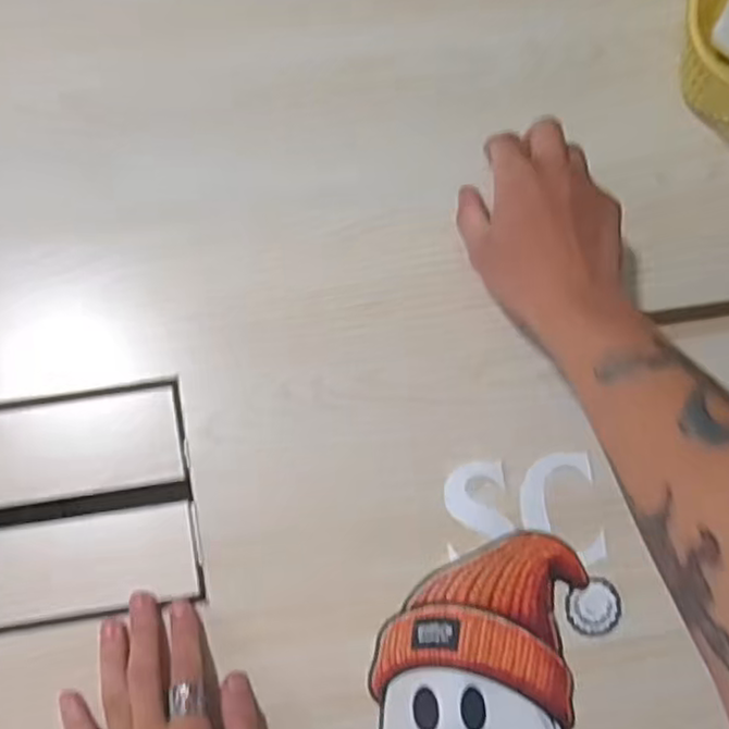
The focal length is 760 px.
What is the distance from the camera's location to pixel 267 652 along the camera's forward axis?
468 millimetres

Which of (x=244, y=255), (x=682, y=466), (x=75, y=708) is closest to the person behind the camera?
(x=682, y=466)

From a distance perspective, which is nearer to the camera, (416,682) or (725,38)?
(416,682)

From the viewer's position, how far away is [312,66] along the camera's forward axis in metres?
0.57

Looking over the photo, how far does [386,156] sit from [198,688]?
387mm

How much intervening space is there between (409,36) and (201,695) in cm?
47.1

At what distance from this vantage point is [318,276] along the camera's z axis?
0.54m

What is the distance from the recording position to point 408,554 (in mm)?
485

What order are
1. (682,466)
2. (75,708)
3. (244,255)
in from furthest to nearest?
1. (244,255)
2. (75,708)
3. (682,466)

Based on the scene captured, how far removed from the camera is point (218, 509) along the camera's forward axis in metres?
0.48

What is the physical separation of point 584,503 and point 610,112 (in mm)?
285

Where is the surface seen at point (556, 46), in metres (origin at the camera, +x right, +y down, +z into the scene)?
(0.137, -0.225, 0.578)

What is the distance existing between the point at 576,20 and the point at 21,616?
0.57 meters

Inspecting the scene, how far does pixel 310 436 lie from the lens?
500 mm

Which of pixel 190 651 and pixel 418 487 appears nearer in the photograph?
pixel 190 651

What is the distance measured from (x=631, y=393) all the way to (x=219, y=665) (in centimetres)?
29.9

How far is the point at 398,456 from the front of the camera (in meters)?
0.50

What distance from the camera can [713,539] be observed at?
0.950ft

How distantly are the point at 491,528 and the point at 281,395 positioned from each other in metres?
0.16

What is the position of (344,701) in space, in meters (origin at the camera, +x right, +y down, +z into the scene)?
(-0.013, 0.217, 0.462)

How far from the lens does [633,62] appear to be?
1.880 feet

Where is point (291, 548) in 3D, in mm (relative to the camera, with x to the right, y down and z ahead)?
(-49, 123, 485)
